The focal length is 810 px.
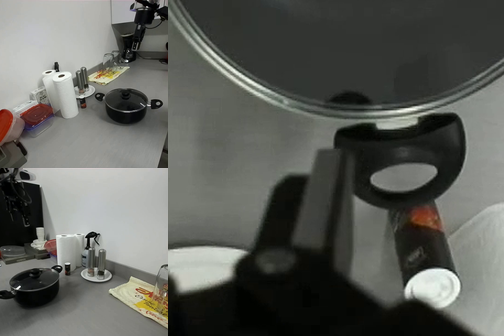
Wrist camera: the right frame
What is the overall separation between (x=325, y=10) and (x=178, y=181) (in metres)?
0.246

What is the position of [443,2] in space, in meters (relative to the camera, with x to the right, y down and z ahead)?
(0.062, -0.096, 0.459)

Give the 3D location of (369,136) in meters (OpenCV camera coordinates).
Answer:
(0.022, -0.020, 0.514)

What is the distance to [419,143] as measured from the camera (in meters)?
0.516

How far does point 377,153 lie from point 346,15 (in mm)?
97

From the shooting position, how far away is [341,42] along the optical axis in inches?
18.64

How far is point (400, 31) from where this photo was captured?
47.2 cm

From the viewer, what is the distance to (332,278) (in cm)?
11.5

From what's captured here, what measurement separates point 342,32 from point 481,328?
0.899 feet

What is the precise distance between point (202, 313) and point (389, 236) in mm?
593

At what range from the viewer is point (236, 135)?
2.065ft

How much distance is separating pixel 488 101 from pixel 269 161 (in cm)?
17.8

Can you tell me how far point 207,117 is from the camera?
618 mm

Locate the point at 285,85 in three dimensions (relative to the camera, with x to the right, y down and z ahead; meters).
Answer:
(-0.030, -0.050, 0.489)

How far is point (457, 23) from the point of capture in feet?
1.538

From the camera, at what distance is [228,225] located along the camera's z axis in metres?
0.681

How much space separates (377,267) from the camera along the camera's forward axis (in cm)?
72.8
